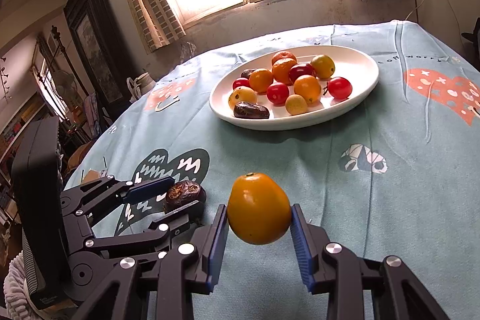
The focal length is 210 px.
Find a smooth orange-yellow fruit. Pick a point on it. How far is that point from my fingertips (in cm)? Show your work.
Where the fingertips would meet: pixel (262, 214), depth ≈ 12.9 cm
Smooth orange-yellow fruit: pixel (259, 207), depth ≈ 10.4 cm
Forward = object depth - fingertip depth = 10.4 - 12.9 = -2.5 cm
Right of the fingertips ≈ -0.2 cm
Down from the fingertips ≈ -1.1 cm
Total distance = √(forward² + right² + down²) = √((-2.5)² + (-0.2)² + (-1.1)²) = 2.7 cm
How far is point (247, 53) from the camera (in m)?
0.484
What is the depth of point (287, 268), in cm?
12.8
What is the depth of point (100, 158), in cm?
36.5
